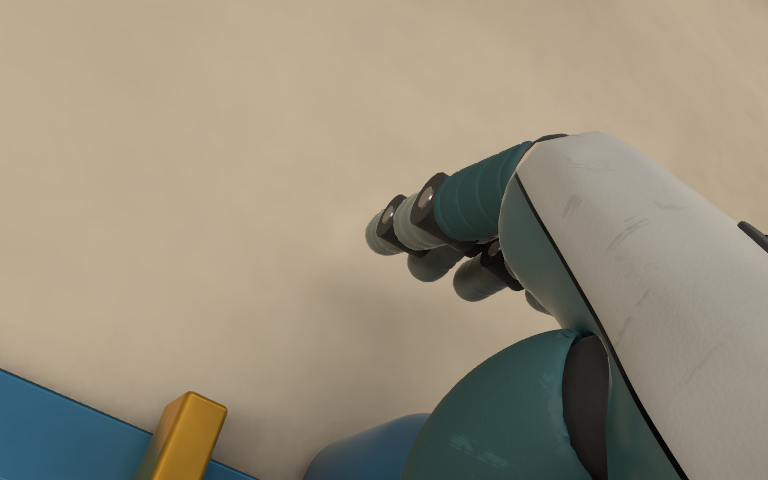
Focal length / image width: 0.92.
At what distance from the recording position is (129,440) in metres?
0.22

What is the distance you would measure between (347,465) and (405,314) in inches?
3.85

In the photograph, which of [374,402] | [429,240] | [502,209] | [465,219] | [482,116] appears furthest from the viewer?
[482,116]

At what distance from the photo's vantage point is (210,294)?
0.27 metres

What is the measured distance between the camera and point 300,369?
0.909ft

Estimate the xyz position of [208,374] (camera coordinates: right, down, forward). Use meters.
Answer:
(-0.063, 0.049, 0.255)

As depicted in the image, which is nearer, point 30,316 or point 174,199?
point 30,316

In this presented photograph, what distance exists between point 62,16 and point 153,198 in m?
0.08

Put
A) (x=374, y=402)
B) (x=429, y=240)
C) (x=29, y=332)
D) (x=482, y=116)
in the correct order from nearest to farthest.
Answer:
(x=429, y=240) → (x=29, y=332) → (x=374, y=402) → (x=482, y=116)

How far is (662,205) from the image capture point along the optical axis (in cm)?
10.8

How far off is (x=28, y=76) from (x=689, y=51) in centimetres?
55.4

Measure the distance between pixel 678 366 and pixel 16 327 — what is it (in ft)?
0.68

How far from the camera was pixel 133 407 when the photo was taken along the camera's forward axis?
0.773ft

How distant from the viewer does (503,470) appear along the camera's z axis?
97 mm

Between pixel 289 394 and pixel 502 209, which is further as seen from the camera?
pixel 289 394

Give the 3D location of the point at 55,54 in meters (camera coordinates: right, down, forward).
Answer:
(-0.126, -0.071, 0.271)

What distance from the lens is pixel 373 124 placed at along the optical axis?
35.7cm

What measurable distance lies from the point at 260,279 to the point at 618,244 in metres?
0.20

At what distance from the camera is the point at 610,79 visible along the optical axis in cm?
52.1

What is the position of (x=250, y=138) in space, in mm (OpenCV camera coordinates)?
(-58, -44, 309)

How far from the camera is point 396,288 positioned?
1.057ft

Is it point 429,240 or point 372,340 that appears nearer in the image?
point 429,240

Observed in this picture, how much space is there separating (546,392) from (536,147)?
0.06 meters
